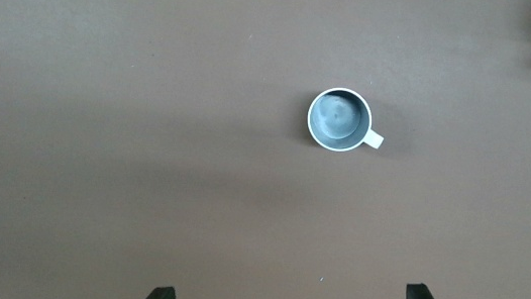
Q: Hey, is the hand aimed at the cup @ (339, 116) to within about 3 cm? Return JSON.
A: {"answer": false}
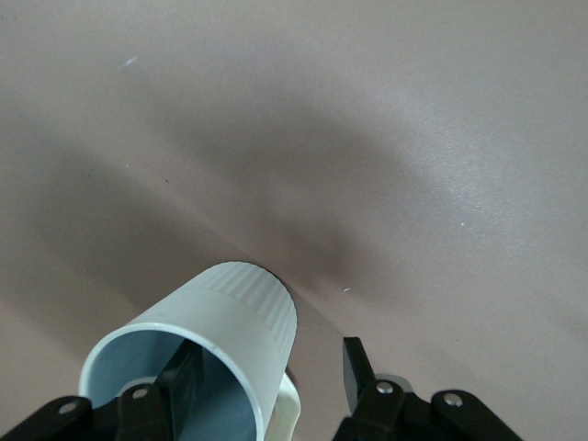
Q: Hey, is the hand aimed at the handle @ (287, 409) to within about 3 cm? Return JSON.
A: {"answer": false}
